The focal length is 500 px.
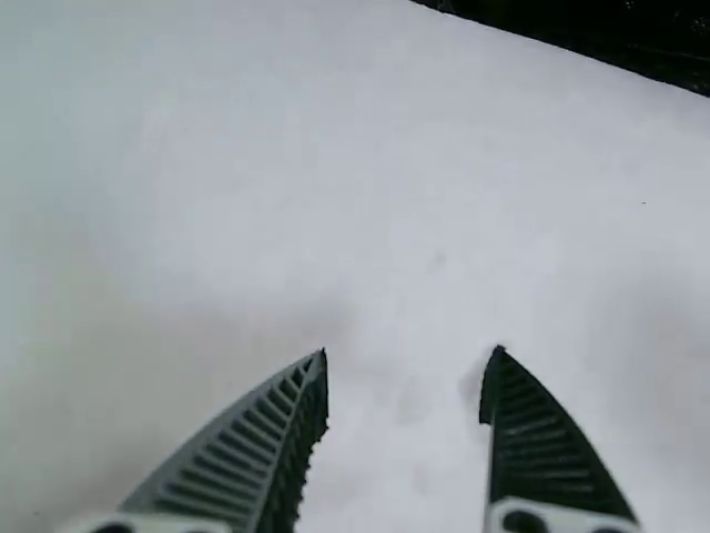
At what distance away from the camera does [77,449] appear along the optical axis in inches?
6.62

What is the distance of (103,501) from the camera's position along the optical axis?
161 mm

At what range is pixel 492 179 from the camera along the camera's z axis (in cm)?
24.4

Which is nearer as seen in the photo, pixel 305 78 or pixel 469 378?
pixel 469 378

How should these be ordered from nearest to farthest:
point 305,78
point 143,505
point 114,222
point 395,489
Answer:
point 143,505
point 395,489
point 114,222
point 305,78

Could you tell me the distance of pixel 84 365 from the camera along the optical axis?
18.2 cm

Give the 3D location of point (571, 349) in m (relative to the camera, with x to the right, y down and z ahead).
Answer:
(0.088, 0.033, 0.203)

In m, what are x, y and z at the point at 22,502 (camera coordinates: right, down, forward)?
(-0.106, 0.075, 0.159)

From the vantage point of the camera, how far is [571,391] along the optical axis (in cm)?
19.4

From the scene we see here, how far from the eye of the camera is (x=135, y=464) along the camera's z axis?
0.167m

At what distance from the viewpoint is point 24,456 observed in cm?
16.5

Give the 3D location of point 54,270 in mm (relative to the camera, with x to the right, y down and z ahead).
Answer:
(-119, 1, 200)

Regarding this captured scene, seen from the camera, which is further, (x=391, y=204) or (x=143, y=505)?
(x=391, y=204)

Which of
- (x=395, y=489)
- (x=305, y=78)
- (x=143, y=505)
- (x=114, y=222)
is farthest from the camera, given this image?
(x=305, y=78)

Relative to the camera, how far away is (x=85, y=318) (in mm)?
191

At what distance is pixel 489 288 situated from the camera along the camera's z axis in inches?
8.42

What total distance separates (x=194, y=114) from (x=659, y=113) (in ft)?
0.818

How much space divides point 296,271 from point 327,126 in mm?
85

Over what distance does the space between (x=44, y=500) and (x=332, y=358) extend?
104mm

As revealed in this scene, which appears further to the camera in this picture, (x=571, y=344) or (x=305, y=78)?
(x=305, y=78)

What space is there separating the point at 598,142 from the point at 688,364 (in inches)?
4.72

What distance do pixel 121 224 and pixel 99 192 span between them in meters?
0.021

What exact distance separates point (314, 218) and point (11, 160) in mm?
138
